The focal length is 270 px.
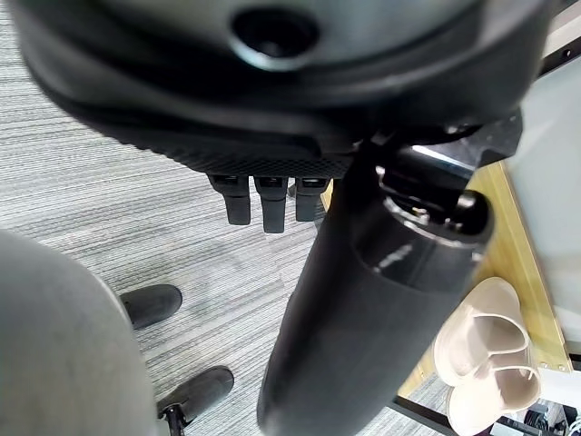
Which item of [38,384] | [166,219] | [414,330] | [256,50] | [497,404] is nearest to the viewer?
[256,50]

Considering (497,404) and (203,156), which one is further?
(497,404)

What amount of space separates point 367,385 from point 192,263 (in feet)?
1.790

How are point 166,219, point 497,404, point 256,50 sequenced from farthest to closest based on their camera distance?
point 166,219 → point 497,404 → point 256,50

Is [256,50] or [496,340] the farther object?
[496,340]

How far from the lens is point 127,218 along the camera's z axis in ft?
1.708

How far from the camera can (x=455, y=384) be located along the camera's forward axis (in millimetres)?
434

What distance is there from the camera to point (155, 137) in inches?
2.25

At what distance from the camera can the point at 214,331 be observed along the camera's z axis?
1.859ft

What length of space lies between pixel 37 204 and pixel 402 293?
631 mm

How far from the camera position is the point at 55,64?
0.148 ft

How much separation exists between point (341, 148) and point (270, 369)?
7.5cm

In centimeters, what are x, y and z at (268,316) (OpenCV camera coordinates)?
(-8.2, 19.8, 62.4)

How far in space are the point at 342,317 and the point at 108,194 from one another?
588mm

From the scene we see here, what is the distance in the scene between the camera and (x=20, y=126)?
47.0 centimetres

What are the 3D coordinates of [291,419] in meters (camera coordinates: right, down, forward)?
(-0.004, 0.061, 0.088)

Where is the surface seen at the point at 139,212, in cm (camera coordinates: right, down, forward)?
(-31.7, -3.4, 53.0)

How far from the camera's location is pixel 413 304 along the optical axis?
0.202 ft

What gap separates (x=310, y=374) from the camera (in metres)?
0.078

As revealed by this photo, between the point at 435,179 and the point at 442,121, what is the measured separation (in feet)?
0.040

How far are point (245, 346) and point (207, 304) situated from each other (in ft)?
0.407

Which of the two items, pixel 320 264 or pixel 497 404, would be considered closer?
pixel 320 264

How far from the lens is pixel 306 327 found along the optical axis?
0.075 meters
